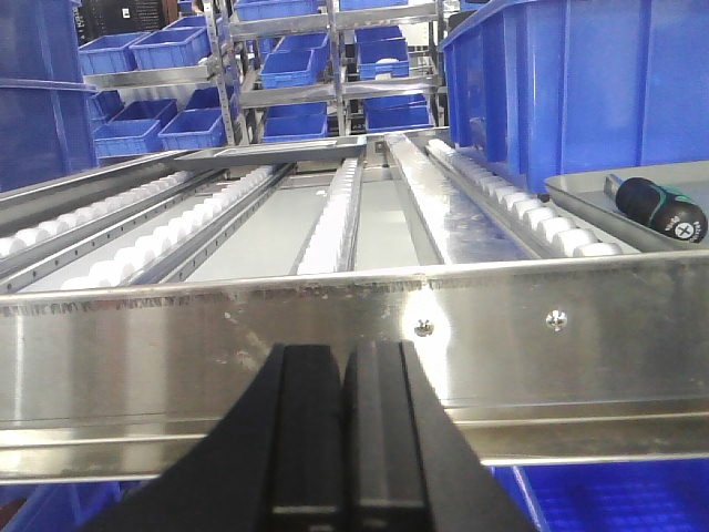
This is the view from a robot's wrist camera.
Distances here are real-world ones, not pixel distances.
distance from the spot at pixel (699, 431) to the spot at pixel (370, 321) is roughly 151 mm
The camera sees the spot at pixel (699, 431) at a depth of 237 mm.
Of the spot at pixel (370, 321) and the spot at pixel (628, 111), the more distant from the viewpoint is the spot at pixel (628, 111).
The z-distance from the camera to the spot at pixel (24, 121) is 869 mm.
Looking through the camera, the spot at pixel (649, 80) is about 443 mm away.
